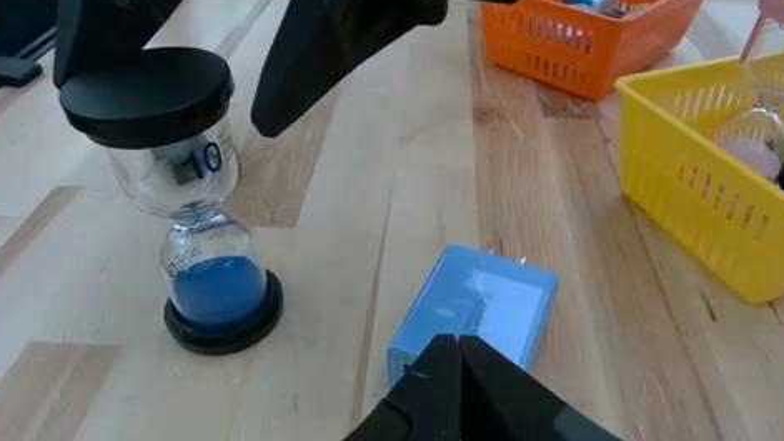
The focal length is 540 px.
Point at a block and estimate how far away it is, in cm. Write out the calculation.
Location: (475, 312)
Edges: (410, 310), (536, 347)
Apparent span = √((536 − 410)² + (347 − 310)²) = 131 px
True span ≈ 4.4 cm
Distance from the camera = focal length × true span ÷ apparent span = 540 × 4.4 ÷ 131 = 18.1 cm
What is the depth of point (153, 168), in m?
0.151
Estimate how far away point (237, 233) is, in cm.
19.1
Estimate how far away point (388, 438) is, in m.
0.065
